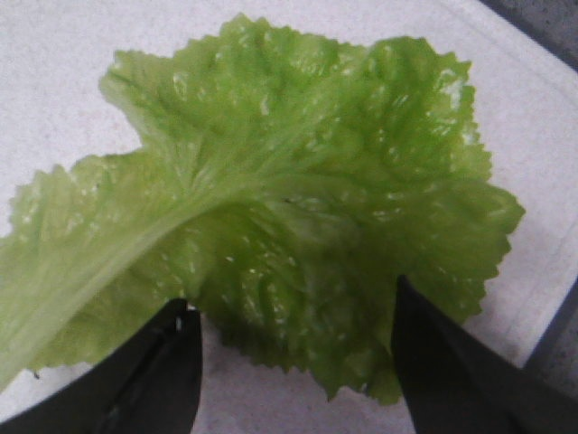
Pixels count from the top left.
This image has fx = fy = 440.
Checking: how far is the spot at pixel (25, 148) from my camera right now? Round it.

0.14 meters

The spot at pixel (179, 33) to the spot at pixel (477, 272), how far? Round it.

0.12 meters

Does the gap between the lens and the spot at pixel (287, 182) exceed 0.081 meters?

Yes

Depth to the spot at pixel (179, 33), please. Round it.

0.15 meters

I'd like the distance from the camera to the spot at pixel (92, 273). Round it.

0.11 meters

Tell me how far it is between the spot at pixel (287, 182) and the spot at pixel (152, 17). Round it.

0.08 meters

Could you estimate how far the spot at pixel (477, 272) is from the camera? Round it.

0.12 meters

